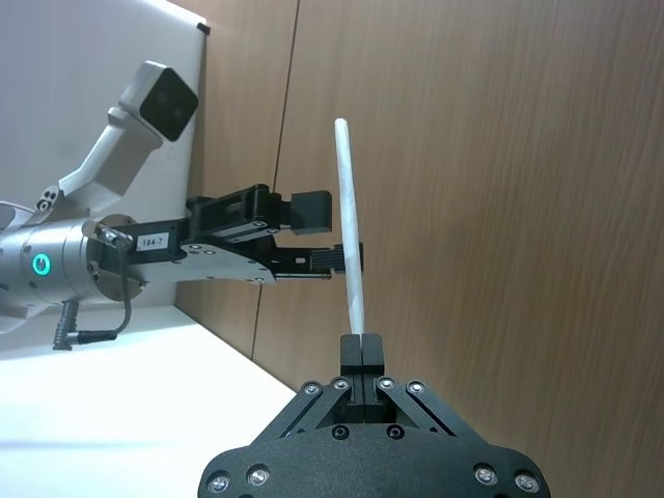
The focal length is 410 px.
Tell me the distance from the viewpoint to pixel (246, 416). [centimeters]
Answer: 57.9
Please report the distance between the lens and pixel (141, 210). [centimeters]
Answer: 92.9
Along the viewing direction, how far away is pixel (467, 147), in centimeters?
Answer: 45.7
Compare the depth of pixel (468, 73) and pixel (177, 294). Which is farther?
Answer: pixel (177, 294)
